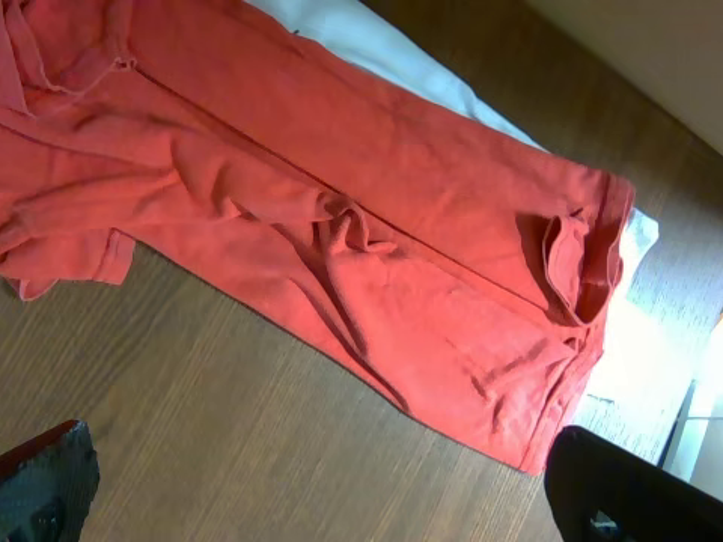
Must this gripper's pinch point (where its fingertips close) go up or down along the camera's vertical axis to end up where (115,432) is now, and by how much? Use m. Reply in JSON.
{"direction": "down", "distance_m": 0.061}

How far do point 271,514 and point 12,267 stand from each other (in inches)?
8.36

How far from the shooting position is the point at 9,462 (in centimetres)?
6.8

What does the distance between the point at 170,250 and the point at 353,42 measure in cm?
17.8

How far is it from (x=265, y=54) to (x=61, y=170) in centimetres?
13.8

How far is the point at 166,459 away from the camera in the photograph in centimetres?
28.6

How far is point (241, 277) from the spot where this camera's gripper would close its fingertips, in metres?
0.21

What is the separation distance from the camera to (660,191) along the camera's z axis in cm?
40.2

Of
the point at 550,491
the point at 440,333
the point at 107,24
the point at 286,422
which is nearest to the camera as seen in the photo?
the point at 550,491

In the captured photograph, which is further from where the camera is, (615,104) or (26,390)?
(615,104)

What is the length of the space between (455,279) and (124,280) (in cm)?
21.2

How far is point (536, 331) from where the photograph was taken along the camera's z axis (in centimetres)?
35.9

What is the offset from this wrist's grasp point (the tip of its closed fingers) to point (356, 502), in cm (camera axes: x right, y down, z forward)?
(0.4, 11.9, 23.1)

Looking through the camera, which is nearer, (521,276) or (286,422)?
(286,422)

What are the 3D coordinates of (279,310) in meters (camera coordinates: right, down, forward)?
(-0.052, 0.025, 0.305)

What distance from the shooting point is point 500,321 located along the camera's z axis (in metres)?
0.35

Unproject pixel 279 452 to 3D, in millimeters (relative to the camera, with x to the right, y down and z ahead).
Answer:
(-53, 116, 308)

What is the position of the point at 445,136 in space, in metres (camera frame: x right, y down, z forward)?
(0.056, -0.091, 0.336)

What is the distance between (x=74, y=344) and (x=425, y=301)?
21.9 centimetres

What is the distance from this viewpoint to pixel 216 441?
0.969ft

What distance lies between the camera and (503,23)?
0.36 m

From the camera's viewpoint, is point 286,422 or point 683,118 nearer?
point 286,422

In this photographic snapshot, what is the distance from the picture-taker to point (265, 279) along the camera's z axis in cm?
30.1

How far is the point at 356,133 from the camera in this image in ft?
1.03

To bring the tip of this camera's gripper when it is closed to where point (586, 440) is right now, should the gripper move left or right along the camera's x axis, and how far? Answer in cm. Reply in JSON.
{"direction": "right", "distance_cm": 4.7}

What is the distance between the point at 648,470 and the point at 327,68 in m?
0.29

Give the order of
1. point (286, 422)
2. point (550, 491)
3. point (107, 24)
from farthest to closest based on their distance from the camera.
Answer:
point (286, 422) → point (107, 24) → point (550, 491)
